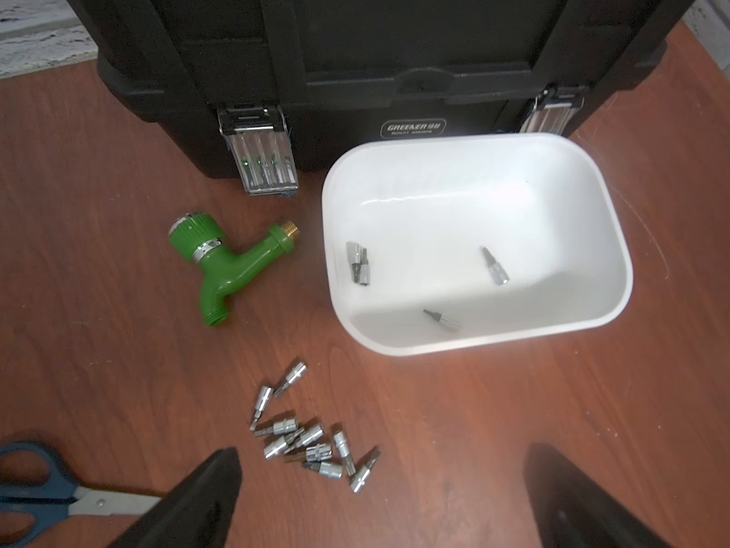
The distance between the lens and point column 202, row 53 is 19.1 cm.
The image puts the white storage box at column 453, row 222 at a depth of 31.1 cm.
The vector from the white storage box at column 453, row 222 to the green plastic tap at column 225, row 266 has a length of 21.8 cm.
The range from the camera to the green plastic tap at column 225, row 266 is 27.1 cm.
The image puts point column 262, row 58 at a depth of 19.7 cm.
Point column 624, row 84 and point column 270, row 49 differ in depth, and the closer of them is point column 270, row 49.
